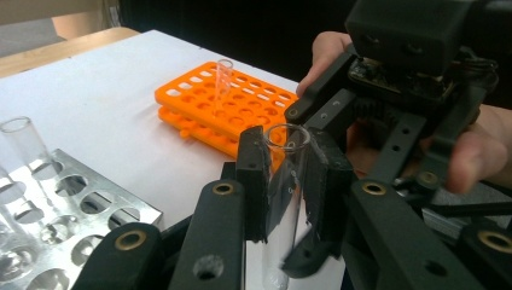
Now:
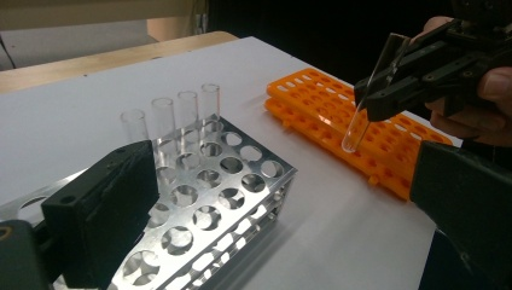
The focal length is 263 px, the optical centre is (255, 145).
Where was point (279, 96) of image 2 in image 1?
[169, 103]
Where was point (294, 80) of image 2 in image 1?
[189, 80]
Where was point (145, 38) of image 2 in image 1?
[54, 39]
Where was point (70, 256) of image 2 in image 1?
on the gripper
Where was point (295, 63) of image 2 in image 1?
[202, 56]
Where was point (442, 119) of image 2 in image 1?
hidden
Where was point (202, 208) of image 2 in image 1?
out of view
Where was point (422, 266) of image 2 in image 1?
[339, 277]
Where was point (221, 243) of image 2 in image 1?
out of view
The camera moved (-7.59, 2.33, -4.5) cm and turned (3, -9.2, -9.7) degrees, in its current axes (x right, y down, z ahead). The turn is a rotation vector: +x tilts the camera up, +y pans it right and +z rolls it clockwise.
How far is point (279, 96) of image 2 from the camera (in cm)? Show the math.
In image 1: (169, 103)
Lens distortion: small
With the camera's turn undone = (169, 103) rotated by (-3, 9.2, 9.7) degrees = (221, 108)
Disparity in x = 221 - 279 = -58 px
Pixels from centre = 221 - 255 = -34 px
Depth = (focal length * move right - pixels from centre * move ahead) / disparity = (263 * (-7.59) - (-34) * (-4.5)) / (-58) = (-1996.17 - 153) / (-58) = -2149.17 / (-58) = 37.1 cm
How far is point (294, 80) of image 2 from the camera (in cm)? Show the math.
In image 1: (189, 80)
Lens distortion: small
With the camera's turn undone = (189, 80) rotated by (-3, 9.2, 9.7) degrees = (243, 89)
Disparity in x = 243 - 294 = -51 px
Pixels from centre = 243 - 255 = -12 px
Depth = (focal length * move right - pixels from centre * move ahead) / disparity = (263 * (-7.59) - (-12) * (-4.5)) / (-51) = (-1996.17 - 54) / (-51) = -2050.17 / (-51) = 40.2 cm
